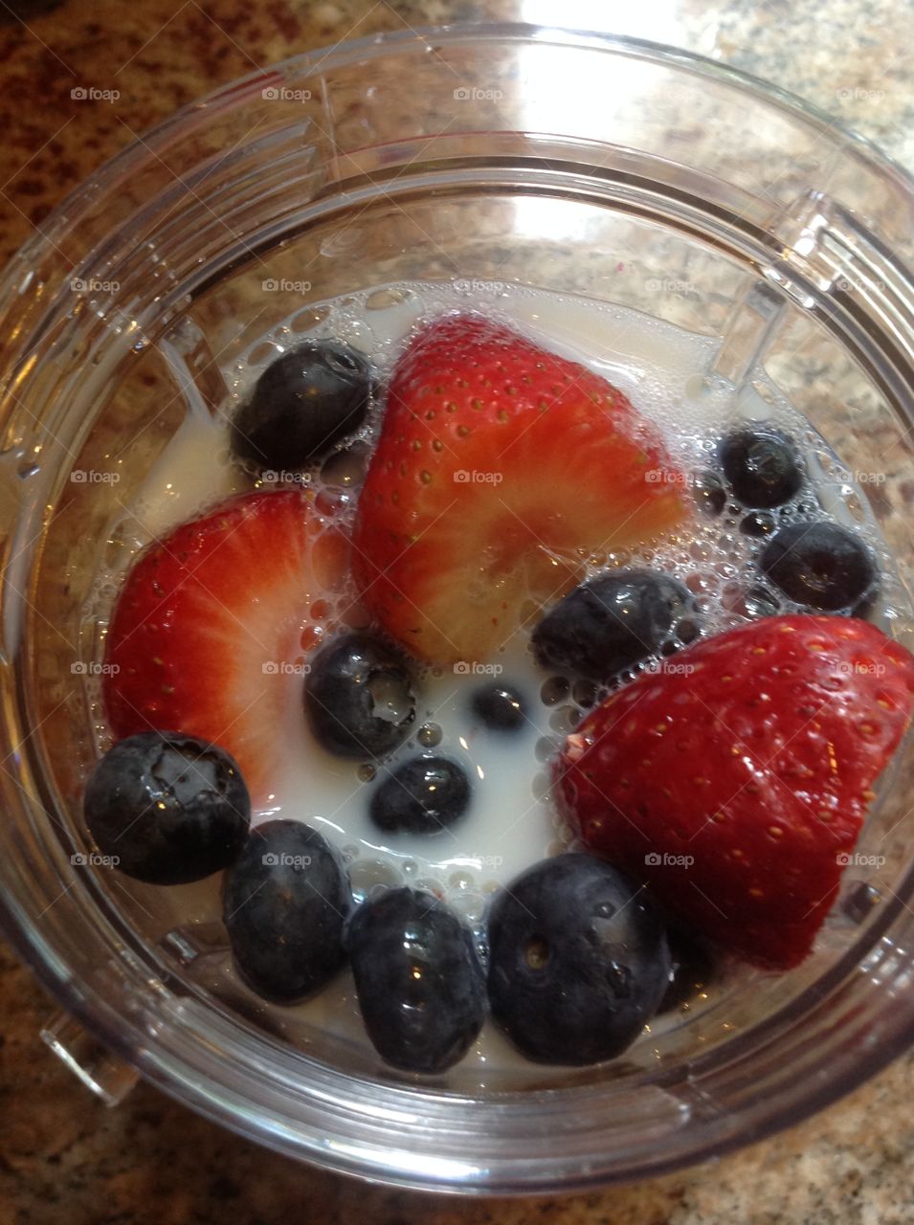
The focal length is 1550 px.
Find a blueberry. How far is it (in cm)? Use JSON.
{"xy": [575, 961], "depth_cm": 12.2}
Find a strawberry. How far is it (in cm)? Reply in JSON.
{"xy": [498, 486], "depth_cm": 13.6}
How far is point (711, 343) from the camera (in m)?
0.156
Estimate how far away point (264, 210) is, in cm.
14.8
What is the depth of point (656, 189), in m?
0.151
